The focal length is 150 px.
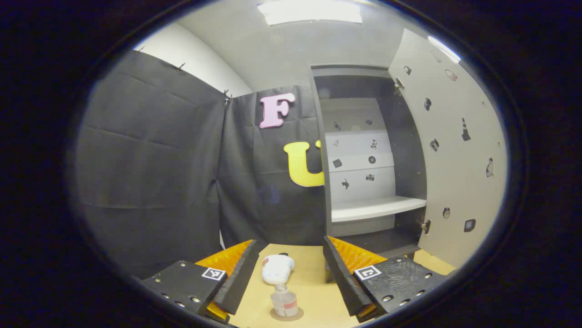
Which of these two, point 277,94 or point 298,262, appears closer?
point 298,262

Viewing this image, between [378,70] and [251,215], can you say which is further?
[251,215]

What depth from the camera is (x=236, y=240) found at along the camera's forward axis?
0.869m

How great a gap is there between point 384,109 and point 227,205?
46.46 inches

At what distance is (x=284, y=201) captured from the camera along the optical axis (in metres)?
0.863

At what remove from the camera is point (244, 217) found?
35.21 inches

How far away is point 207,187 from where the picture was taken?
0.852 m

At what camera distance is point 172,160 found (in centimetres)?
64.9

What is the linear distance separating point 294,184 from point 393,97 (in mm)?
763

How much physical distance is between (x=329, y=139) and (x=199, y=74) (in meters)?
1.868

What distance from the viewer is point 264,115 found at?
102.9 centimetres

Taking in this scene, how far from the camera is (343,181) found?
26.04 inches

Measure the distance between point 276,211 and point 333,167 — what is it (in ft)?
1.525

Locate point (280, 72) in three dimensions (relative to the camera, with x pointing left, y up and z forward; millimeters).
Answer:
(178, 1969, 2124)

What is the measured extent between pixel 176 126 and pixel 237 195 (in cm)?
67.8

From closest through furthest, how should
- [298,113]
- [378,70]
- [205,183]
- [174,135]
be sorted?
[378,70] → [174,135] → [205,183] → [298,113]

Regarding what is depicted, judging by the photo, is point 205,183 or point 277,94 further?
point 277,94

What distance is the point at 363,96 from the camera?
2.133ft

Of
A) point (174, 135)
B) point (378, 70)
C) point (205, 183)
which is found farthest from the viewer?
point (205, 183)

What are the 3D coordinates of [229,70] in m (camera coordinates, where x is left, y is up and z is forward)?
(1.049, 1.896, 1.813)

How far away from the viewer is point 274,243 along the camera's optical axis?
842mm

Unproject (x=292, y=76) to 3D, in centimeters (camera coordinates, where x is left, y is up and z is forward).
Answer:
(-4.0, 192.7, 222.6)

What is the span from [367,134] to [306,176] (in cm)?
44.6
